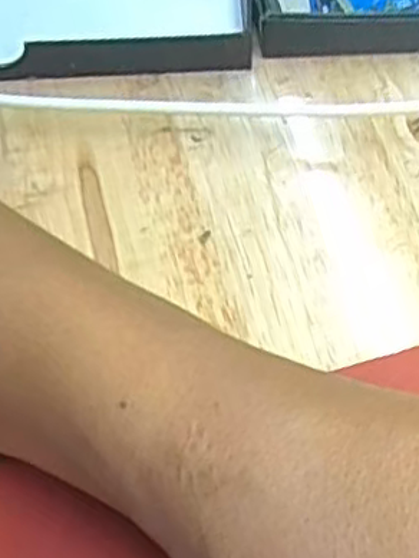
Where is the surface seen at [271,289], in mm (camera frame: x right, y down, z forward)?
(19, 3, 245)

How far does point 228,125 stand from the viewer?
0.921ft

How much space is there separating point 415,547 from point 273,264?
0.139 meters

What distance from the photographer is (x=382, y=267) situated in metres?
0.246

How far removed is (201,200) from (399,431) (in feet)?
0.481

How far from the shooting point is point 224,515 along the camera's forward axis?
0.444 ft

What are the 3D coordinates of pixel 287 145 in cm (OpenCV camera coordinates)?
(2.7, -4.5, 28.0)

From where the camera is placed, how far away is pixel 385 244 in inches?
9.86

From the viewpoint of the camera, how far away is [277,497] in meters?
0.132

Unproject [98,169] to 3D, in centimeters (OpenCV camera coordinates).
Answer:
(-3.5, -3.5, 27.8)

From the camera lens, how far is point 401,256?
24.8 cm

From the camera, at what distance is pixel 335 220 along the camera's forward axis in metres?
0.258

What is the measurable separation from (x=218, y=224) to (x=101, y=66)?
7.9 centimetres

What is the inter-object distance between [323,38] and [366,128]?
38 millimetres

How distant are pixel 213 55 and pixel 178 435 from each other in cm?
18.4

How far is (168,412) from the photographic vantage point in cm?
14.8

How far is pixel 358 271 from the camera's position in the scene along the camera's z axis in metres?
0.245
